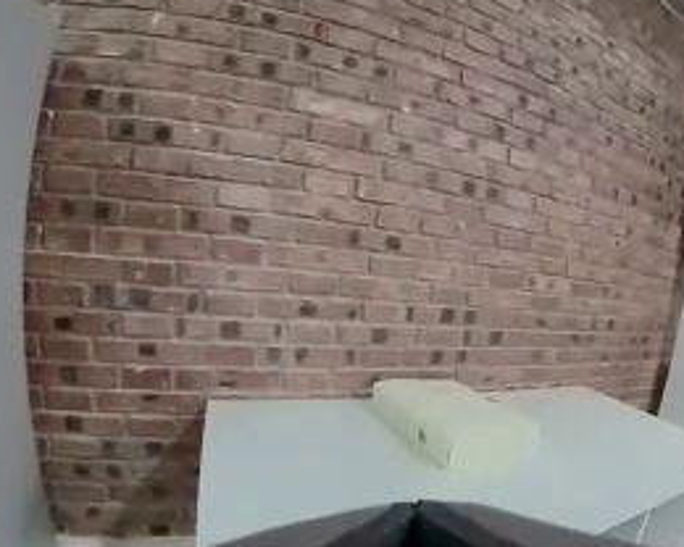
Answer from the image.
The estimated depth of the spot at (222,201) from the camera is 86 centimetres.
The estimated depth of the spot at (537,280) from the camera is 112 centimetres.
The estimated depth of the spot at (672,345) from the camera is 140 centimetres.
